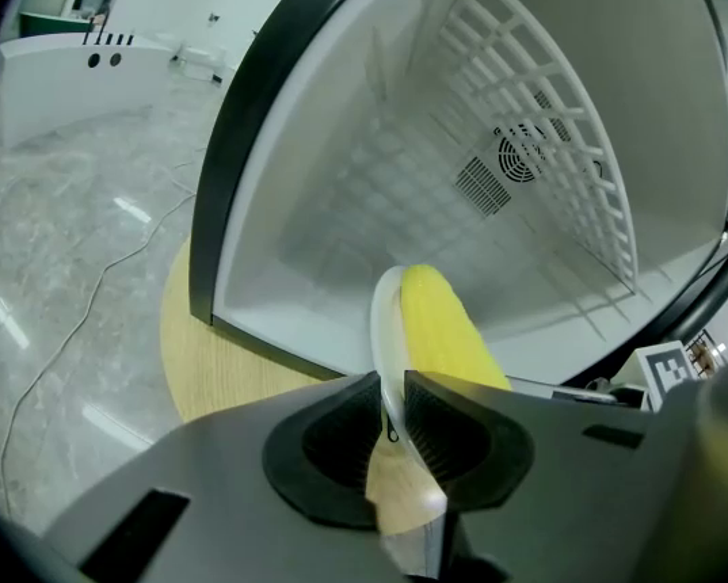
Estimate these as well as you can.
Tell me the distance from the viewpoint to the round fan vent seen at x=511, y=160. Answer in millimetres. Close to 193 mm.
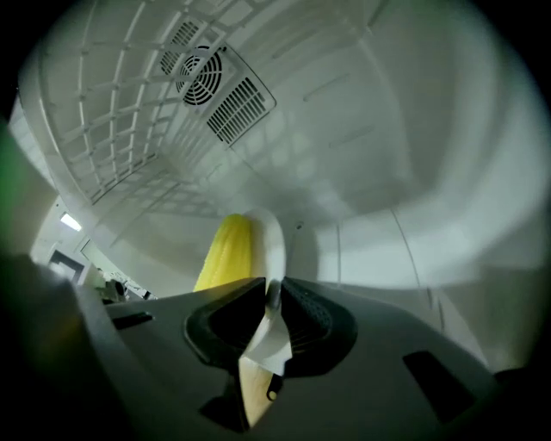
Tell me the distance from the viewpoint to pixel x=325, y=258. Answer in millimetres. Close to 152 mm.
